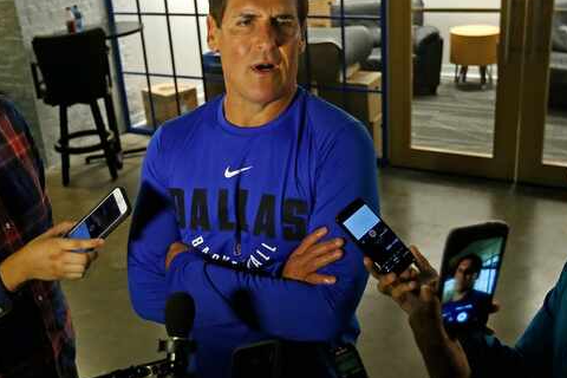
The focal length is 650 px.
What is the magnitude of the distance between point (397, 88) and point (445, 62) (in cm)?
269

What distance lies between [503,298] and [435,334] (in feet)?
6.65

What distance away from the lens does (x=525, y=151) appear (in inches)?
162

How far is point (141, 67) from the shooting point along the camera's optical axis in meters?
5.56

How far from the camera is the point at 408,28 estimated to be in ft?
13.6

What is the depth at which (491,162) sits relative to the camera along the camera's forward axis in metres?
4.26

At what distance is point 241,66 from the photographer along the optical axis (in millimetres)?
1337

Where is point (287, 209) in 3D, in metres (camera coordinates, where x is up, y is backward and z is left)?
(-0.04, -1.31, -0.01)

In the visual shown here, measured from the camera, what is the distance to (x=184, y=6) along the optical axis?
5207mm

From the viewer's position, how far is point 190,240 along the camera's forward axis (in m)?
1.41

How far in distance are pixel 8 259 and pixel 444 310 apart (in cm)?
90

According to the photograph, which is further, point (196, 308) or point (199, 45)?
point (199, 45)

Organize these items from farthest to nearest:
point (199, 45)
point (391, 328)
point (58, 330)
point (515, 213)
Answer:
point (199, 45), point (515, 213), point (391, 328), point (58, 330)

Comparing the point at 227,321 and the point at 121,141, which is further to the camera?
the point at 121,141

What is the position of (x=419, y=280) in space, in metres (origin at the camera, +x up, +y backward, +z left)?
(-0.18, -1.27, -0.27)

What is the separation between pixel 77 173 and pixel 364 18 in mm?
2402

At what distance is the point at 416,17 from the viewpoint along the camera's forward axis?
249 inches

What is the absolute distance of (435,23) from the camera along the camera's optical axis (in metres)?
6.72

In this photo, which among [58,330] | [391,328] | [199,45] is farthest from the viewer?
[199,45]

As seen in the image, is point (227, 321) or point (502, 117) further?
point (502, 117)

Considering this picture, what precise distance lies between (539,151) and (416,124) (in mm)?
1530

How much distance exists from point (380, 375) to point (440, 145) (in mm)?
2666

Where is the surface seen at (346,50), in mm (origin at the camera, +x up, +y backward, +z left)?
(945, -4478, -428)
